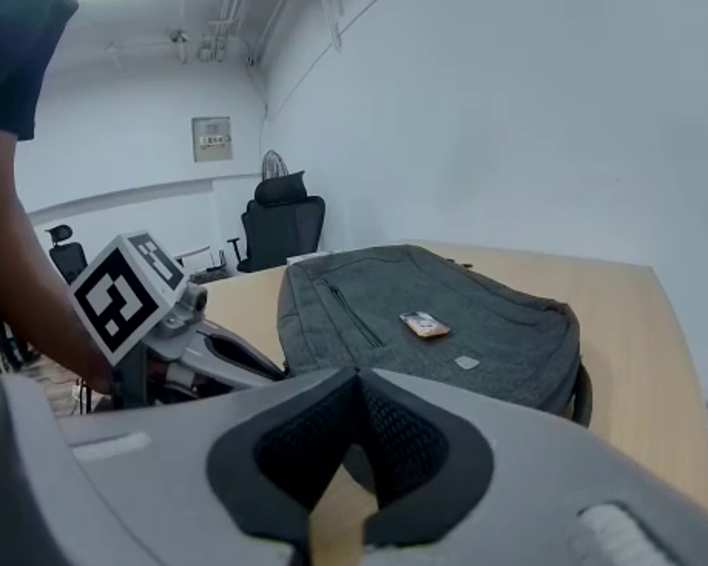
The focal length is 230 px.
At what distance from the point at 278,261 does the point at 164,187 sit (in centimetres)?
199.6

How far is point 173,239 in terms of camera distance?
2.127 metres

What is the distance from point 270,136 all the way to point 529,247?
2614mm

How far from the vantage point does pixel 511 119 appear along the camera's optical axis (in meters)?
0.550

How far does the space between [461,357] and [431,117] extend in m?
0.951

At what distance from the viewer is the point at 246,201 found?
2426mm

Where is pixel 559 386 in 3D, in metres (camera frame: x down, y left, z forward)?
(0.087, -0.160, 0.144)

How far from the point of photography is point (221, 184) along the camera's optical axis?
223.1cm

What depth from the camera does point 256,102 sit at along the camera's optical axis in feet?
6.923

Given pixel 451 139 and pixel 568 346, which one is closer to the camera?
pixel 568 346

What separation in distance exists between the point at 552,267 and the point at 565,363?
49.7 centimetres

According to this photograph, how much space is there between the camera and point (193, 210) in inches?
85.46

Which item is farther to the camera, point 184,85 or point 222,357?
point 184,85

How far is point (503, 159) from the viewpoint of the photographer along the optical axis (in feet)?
2.056

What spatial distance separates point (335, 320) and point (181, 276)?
0.601ft

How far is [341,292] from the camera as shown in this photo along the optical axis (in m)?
0.376

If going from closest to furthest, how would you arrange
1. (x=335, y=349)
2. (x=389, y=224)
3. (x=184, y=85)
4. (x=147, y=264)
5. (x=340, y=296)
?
(x=147, y=264) → (x=335, y=349) → (x=340, y=296) → (x=389, y=224) → (x=184, y=85)

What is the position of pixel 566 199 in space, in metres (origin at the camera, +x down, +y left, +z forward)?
(-0.228, -0.633, 0.513)

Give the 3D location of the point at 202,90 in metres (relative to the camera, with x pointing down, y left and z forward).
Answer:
(-2.035, 1.679, 1.760)

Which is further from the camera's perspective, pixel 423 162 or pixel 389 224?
pixel 389 224

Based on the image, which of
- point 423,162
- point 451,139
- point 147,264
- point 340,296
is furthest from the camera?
point 423,162

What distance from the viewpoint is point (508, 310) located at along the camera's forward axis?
27.8cm

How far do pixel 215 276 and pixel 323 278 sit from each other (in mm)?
2425
